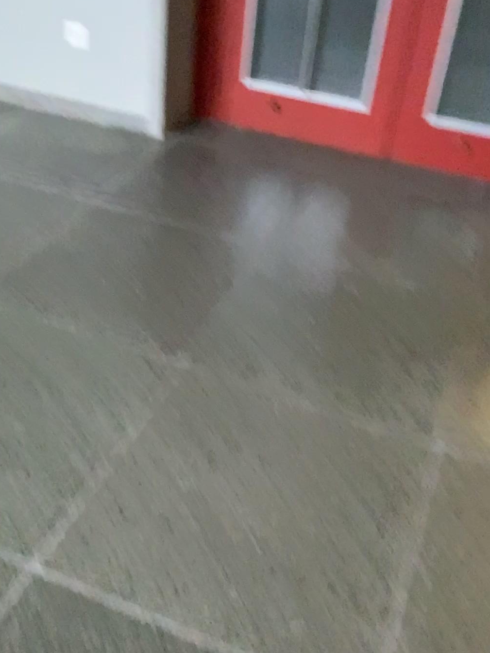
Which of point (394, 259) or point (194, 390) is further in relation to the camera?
point (394, 259)

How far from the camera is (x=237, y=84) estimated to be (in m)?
3.29

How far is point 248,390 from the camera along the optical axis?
1.98 m

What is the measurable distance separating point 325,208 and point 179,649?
70.5 inches

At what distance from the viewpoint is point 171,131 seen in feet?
10.7

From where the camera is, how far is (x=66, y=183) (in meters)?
2.81

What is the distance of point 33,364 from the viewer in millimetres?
1983

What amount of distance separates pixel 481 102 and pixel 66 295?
70.7 inches

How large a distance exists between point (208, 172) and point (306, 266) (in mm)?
735

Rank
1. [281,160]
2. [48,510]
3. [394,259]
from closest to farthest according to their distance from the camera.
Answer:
[48,510] < [394,259] < [281,160]

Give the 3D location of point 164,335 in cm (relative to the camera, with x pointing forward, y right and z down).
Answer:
(213, -22, 3)

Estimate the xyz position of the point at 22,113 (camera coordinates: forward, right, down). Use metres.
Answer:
(3.28, -0.97, -0.92)

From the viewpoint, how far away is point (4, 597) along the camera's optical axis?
4.75 ft

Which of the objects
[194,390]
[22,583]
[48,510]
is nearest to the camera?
[22,583]

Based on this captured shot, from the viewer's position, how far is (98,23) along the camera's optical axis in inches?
121

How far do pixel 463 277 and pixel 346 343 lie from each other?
0.58 meters

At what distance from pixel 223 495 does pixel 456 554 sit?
497 millimetres

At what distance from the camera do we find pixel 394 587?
155 cm

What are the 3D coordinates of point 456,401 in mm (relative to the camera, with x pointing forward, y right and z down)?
(2017, 542, 192)

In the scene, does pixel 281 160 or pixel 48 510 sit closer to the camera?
pixel 48 510

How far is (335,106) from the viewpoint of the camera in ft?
10.4

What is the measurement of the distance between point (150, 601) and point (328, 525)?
0.41 metres

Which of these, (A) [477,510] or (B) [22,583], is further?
(A) [477,510]
